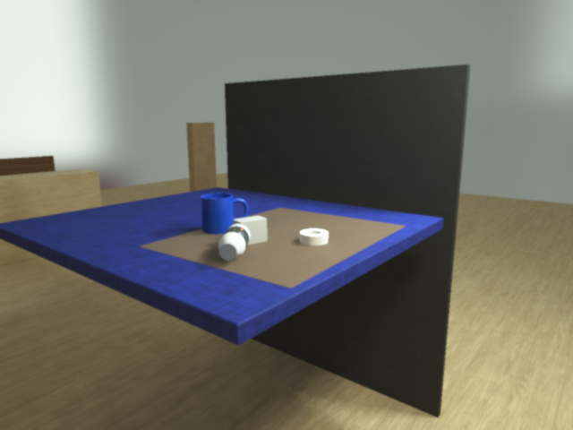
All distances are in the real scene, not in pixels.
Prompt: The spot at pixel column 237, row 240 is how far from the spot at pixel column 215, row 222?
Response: 0.189m

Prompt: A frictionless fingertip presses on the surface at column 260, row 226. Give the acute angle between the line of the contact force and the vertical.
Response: 90°

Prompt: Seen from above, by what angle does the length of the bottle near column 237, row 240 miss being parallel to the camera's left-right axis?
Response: 87°

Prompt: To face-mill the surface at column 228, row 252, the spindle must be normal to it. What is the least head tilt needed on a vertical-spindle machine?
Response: 90°

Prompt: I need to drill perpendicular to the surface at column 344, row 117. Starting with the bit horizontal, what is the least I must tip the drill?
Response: 0°

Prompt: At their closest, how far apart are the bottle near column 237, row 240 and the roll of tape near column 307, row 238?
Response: 0.103m

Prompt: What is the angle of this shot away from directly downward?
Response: 77°

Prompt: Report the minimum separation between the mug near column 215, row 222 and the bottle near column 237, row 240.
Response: 0.100m

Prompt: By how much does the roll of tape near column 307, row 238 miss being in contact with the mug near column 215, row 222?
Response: 0.154m

